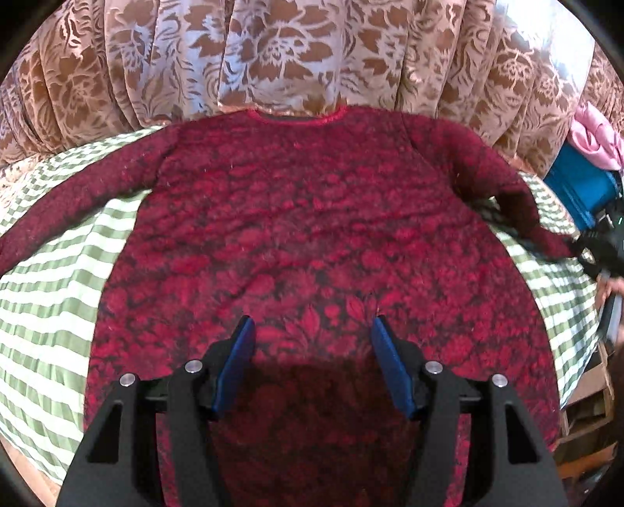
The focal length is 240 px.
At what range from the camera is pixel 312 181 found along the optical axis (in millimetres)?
224

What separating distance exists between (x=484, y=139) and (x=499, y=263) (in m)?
0.511

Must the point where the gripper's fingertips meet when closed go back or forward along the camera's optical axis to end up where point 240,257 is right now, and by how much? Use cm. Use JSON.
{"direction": "forward", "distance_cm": 2.6}

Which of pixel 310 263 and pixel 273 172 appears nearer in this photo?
pixel 310 263

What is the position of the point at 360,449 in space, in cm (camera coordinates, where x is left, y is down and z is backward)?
(-2.5, 9.8, -9.5)

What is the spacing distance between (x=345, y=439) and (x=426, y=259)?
5.78 inches

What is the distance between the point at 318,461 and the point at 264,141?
12.21 inches

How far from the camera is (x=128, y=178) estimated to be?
190 mm

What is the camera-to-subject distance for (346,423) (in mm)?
103

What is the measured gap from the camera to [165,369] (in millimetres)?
101

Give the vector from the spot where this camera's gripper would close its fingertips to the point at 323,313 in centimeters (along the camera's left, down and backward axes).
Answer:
(-0.7, -0.4, -0.8)

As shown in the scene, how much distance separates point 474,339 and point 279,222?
0.176 m

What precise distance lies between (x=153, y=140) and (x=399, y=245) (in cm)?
32.3

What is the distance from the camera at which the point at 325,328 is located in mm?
133

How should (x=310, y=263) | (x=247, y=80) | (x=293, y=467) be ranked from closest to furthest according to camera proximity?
(x=293, y=467) → (x=310, y=263) → (x=247, y=80)

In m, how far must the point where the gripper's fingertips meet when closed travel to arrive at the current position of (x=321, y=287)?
0.027

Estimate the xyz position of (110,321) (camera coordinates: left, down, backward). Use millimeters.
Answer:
(124, 37, -105)

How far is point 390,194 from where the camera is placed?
23.5cm

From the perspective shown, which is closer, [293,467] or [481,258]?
[293,467]

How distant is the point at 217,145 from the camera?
24.7cm

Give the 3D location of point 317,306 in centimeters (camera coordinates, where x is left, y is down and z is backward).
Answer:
(-0.4, 2.6, -14.0)

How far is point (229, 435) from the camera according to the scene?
90mm

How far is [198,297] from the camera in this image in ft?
0.434

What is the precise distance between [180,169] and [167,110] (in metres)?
0.295

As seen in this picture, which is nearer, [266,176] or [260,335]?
[260,335]

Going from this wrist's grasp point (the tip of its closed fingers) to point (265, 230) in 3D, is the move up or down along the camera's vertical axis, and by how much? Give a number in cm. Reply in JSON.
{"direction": "up", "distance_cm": 5.8}

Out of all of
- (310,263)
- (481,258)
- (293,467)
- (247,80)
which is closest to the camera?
(293,467)
